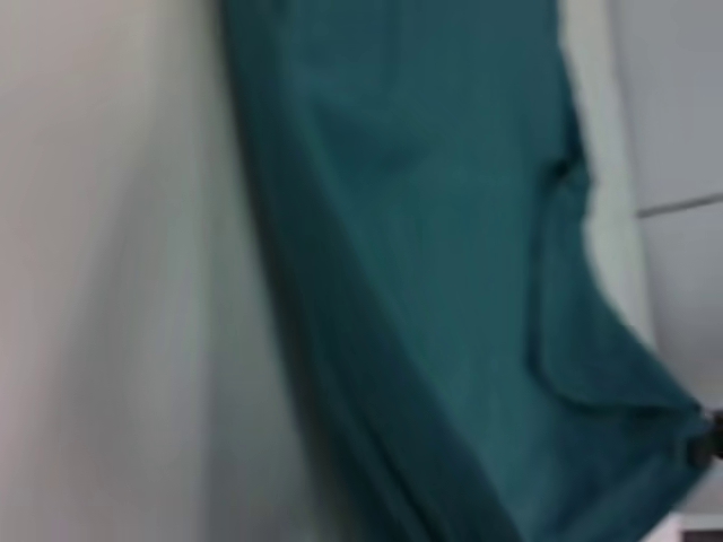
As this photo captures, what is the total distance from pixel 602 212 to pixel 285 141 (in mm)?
577

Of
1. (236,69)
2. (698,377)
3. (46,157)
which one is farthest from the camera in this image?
(698,377)

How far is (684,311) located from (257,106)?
705 mm

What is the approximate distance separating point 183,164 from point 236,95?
0.046 m

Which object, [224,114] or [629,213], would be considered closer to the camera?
[224,114]

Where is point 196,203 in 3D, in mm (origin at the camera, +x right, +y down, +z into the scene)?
(-53, -24, 230)

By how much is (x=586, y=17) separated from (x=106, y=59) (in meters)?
0.778

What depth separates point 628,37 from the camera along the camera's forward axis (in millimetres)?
876

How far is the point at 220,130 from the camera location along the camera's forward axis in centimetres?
24.5

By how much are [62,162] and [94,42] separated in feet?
0.126

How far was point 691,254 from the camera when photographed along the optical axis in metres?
0.814

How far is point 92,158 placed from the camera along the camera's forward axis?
0.197 metres

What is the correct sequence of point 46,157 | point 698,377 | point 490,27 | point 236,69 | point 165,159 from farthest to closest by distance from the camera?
point 698,377
point 490,27
point 236,69
point 165,159
point 46,157

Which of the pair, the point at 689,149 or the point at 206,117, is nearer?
the point at 206,117

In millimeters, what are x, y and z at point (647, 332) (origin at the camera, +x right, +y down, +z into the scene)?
(353, 69, 835)

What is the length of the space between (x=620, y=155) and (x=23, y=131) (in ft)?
2.671

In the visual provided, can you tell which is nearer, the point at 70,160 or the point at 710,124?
the point at 70,160

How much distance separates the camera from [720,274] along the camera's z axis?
794 millimetres

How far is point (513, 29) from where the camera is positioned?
1.798ft

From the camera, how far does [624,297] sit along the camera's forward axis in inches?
30.44

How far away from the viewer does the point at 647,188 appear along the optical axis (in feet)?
2.791

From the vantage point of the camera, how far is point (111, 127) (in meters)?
0.203

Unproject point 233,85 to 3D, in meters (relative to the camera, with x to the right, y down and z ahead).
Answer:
(-0.045, -0.071, 0.258)
